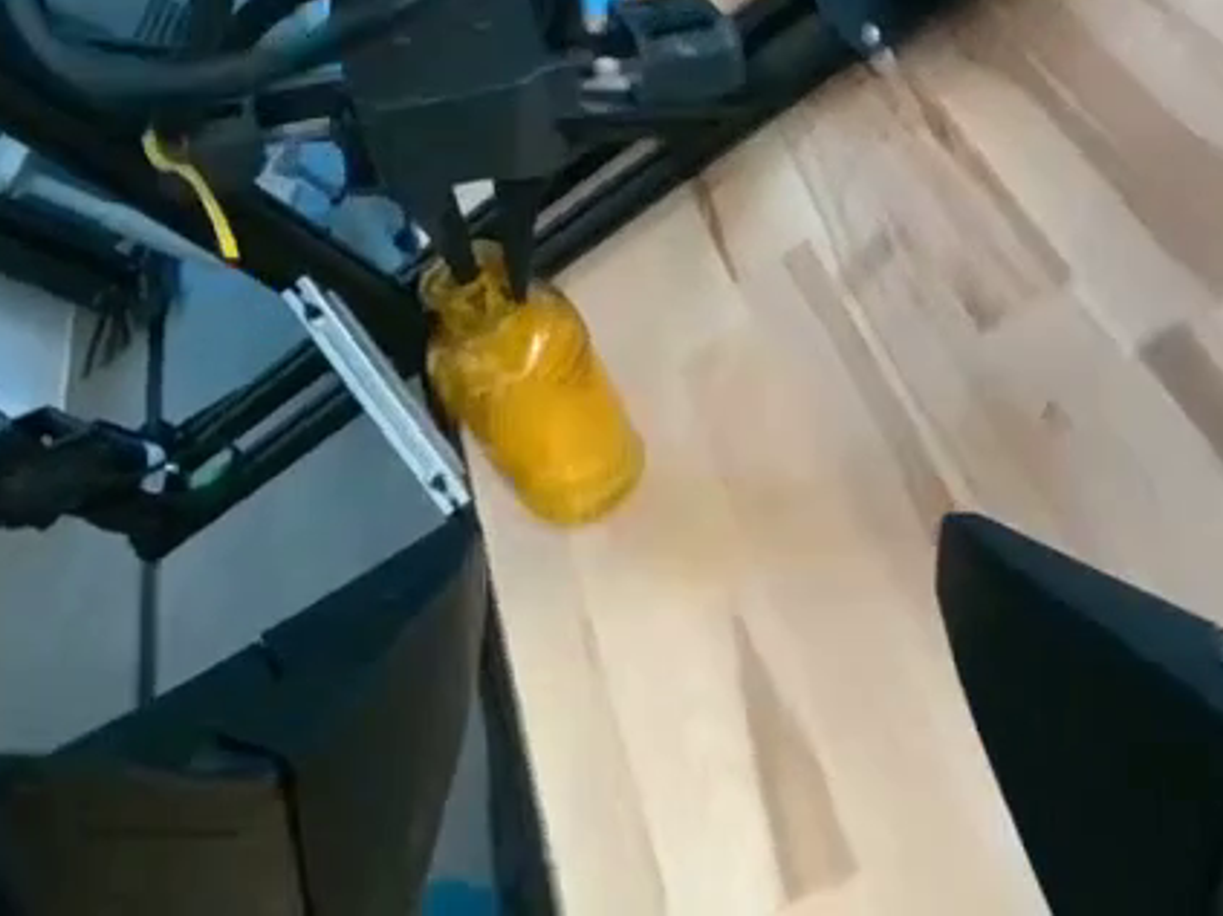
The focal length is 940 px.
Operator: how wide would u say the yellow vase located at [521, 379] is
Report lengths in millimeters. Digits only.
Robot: 57
